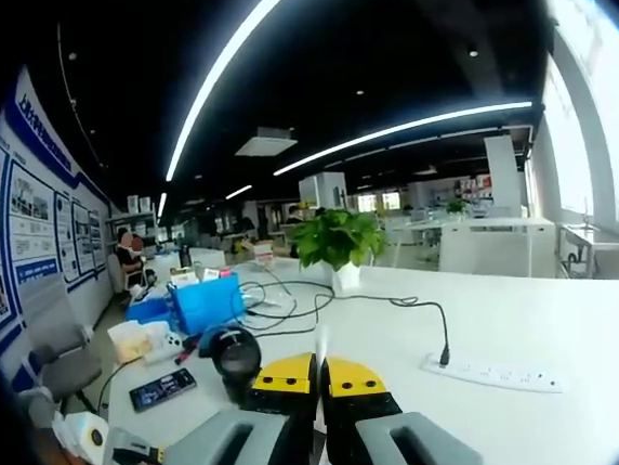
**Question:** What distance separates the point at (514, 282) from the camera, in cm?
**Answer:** Around 54.6 cm

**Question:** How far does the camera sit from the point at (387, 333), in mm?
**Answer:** Around 488 mm

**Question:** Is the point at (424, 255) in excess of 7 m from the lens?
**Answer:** No

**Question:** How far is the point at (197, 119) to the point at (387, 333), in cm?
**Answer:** Around 349.9 cm

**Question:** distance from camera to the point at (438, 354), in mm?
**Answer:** Around 354 mm

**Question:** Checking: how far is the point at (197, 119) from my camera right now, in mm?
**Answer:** Around 2780 mm

